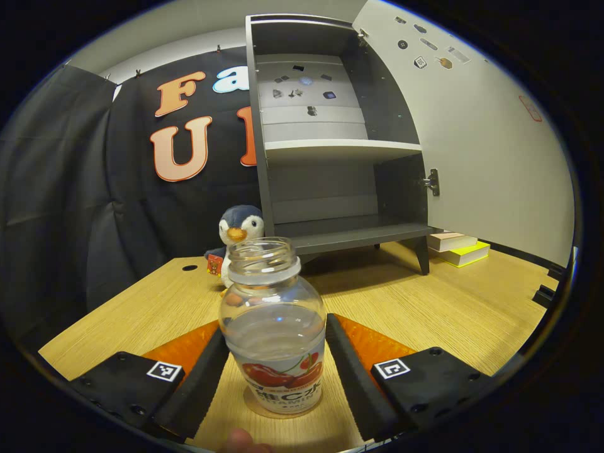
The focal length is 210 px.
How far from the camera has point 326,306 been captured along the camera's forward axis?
0.355 m

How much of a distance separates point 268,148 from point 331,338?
31.1cm

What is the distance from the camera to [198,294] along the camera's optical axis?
42.6 cm

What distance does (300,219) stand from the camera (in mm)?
597

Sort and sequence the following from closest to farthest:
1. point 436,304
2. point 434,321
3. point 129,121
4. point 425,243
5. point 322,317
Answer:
1. point 322,317
2. point 434,321
3. point 436,304
4. point 425,243
5. point 129,121

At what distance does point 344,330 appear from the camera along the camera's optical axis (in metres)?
0.118

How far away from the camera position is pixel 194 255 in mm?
776

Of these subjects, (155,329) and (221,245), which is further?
(221,245)

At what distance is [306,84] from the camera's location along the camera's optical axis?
0.559 meters

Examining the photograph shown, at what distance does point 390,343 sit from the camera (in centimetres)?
9.3

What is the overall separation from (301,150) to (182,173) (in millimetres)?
618

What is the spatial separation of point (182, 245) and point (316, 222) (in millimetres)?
591

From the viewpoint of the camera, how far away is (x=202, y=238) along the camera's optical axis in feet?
2.488

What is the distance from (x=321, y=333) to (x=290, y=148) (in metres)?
0.309

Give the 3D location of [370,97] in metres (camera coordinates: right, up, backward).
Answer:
(0.239, 0.465, -0.497)

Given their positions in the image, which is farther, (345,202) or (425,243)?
(345,202)

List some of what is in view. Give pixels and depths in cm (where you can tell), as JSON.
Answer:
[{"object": "pale round coaster", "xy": [251, 405]}, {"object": "plush penguin", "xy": [241, 230], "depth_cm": 37.6}, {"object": "clear lidless bottle", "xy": [274, 352]}, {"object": "grey cabinet", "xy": [340, 148], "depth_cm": 34.3}]

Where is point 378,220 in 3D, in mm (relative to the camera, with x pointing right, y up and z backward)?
(201, 18, -501)
